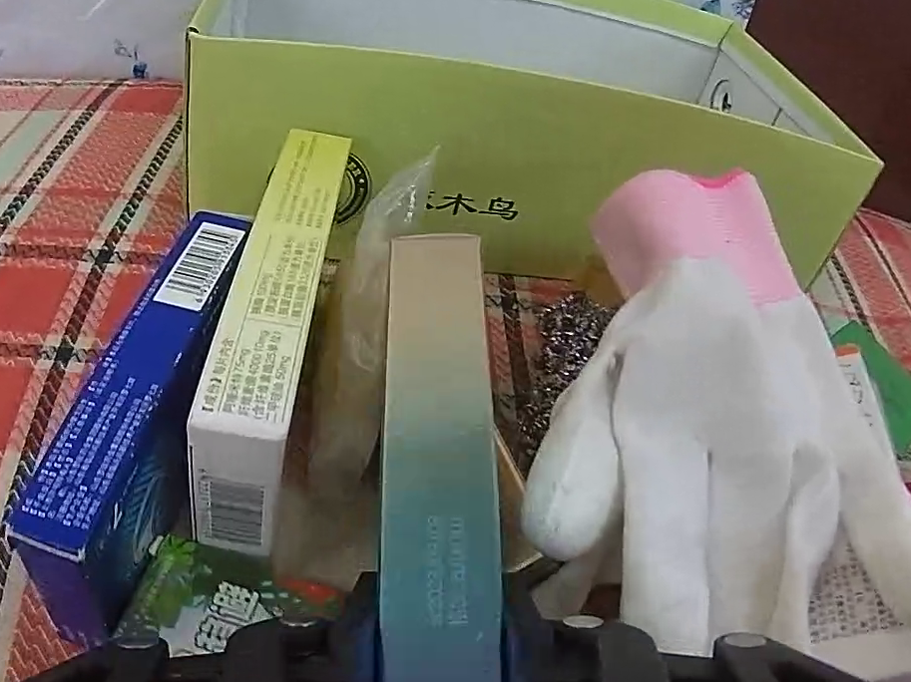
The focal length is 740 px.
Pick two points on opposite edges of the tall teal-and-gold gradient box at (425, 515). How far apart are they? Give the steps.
Real size: about 1.9 cm
Edge pixels: (381, 516), (498, 514)
Apparent size = sqrt((498 - 381)^2 + (516 - 514)^2) = 117 px
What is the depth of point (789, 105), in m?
0.319
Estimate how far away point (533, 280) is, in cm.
30.1
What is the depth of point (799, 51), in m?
0.388
